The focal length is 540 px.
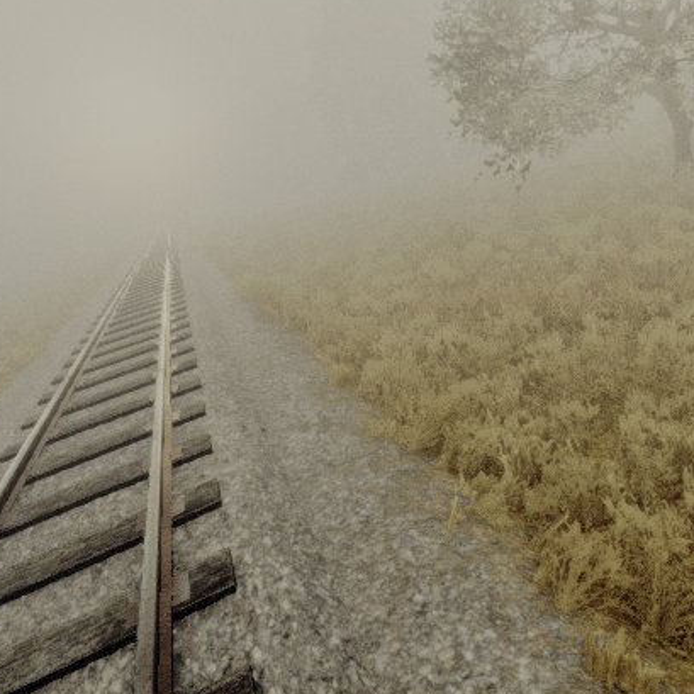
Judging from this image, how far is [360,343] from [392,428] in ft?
9.85

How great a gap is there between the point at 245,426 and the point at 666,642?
14.1 feet

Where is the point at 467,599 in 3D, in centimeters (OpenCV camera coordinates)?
(72, 146, 327)

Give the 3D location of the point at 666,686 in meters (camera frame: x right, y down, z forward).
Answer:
(1.57, 1.65, 2.71)

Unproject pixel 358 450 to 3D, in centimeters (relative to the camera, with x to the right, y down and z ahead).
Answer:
(13, 96, 524)

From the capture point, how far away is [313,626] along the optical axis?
10.8ft

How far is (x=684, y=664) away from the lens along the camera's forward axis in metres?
2.98

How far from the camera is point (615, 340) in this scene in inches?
221

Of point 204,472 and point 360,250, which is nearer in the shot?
point 204,472

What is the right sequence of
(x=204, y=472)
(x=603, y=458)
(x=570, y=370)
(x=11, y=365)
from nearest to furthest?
(x=603, y=458) < (x=204, y=472) < (x=570, y=370) < (x=11, y=365)

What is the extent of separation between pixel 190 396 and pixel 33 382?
228 inches

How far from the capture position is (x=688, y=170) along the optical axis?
14.3 m

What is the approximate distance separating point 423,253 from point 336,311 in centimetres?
341

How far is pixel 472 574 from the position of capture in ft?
11.4

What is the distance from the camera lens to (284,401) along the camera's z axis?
680 centimetres

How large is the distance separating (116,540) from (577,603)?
11.3 feet

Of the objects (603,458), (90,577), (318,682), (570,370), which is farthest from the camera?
(570,370)

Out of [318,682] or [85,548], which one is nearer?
[318,682]

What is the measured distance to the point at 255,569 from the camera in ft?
12.5

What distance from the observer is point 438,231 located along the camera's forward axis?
1684cm
